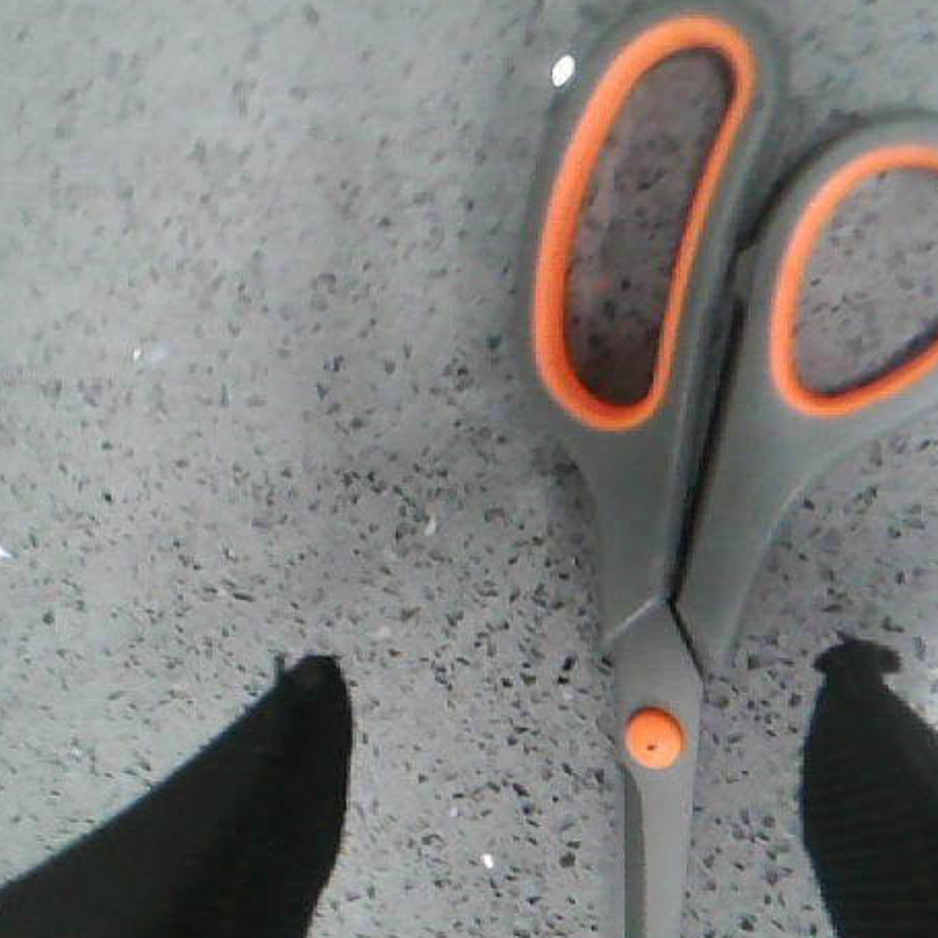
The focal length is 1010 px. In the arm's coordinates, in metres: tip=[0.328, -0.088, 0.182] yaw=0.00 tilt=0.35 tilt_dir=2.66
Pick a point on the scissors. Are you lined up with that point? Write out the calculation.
Scissors: at (693, 464)
Where the gripper would land: (680, 581)
Gap right in the picture ≈ 0.001 m
Gap up in the picture ≈ 0.020 m
Picture right, in the arm's axes = (cos(yaw), sin(yaw)) = (cos(0.00), sin(0.00)) = (1.000, 0.000)
Picture up, in the arm's axes = (-sin(yaw), cos(yaw)) = (0.000, 1.000)
Move = gap right * picture right + gap up * picture up = 0.001 * (1.000, 0.000) + 0.020 * (0.000, 1.000) = (0.001, 0.020) m
New position = tip + move = (0.328, -0.088) + (0.001, 0.020) = (0.329, -0.068) m
Length of the move = sqrt(0.001^2 + 0.020^2) = 0.02002 m
Lined up (within 0.02 m)? 0.02002 >= 0.02, so no
